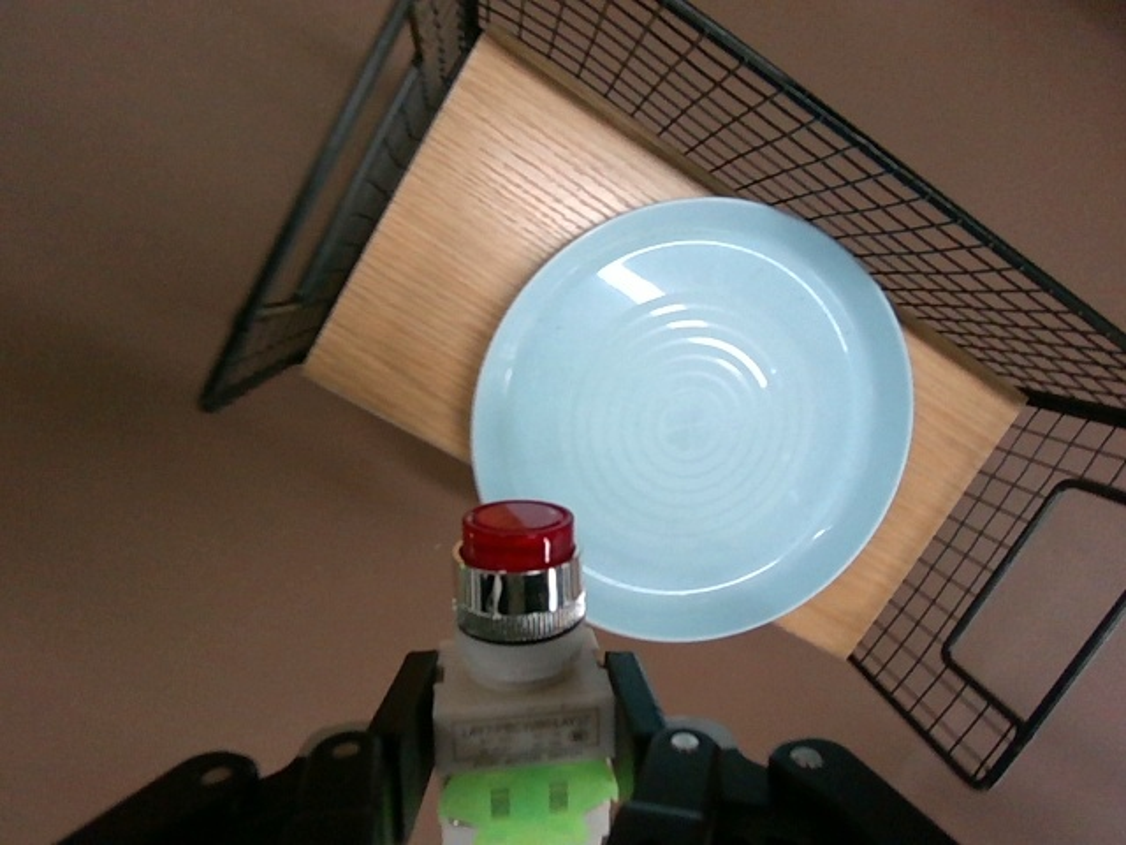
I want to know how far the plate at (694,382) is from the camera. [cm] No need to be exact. Somewhere near 29 cm.
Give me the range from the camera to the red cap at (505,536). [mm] Somewhere near 133 mm.
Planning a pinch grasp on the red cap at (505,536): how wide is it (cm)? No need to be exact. It's about 2 cm across.
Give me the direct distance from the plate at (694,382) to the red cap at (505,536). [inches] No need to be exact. 7 in or so.
